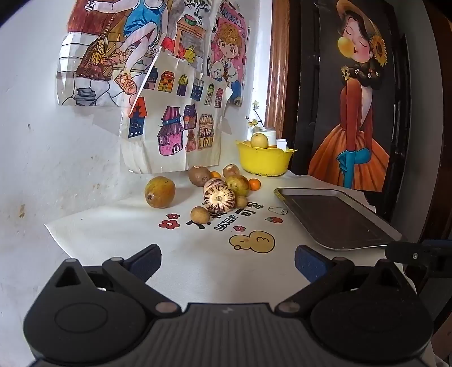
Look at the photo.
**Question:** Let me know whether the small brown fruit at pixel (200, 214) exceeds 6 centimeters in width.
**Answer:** No.

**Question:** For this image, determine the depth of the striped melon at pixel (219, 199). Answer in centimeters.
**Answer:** 34.3 centimeters.

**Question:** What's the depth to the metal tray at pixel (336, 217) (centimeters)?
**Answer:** 38.5 centimeters.

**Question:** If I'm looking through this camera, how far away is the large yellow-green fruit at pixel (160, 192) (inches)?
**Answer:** 12.8 inches.

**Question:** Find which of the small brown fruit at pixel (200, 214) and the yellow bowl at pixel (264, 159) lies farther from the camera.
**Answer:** The yellow bowl.

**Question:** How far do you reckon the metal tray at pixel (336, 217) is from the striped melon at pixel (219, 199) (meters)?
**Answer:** 0.242 meters.

